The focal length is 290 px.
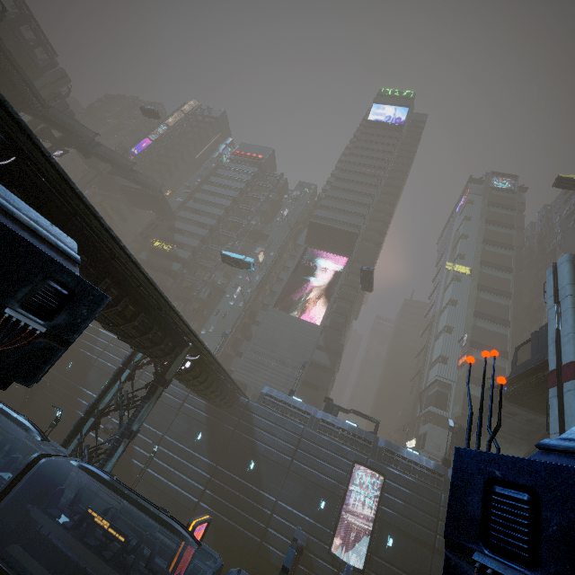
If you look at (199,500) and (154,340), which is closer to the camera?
(154,340)

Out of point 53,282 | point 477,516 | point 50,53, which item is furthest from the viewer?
point 50,53

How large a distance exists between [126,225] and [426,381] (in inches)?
2868

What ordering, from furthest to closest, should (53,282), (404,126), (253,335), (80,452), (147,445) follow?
(404,126) → (253,335) → (147,445) → (80,452) → (53,282)

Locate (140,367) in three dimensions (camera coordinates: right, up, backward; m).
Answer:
(-9.31, -5.04, -18.22)

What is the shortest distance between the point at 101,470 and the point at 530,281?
90.0 m

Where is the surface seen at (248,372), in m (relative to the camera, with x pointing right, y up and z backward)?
(-5.62, -12.21, -41.34)

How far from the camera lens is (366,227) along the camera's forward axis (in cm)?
5928

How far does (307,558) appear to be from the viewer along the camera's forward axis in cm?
2173

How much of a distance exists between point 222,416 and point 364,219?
41.7m

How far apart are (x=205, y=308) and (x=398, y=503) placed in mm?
40023

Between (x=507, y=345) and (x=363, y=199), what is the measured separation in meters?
34.6

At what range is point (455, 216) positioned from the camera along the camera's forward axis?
78938mm

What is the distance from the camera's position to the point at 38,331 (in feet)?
10.2

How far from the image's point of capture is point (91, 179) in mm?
58656

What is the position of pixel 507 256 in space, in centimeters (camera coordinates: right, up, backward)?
(4274, 603, -5594)

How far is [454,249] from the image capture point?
2648 inches

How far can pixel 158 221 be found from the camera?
61000 millimetres

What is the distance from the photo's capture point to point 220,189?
2479 inches

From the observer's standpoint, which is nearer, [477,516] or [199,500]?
[477,516]

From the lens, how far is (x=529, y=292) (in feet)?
228

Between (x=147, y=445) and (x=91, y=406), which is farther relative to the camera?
(x=147, y=445)

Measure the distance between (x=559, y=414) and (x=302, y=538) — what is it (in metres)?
18.0
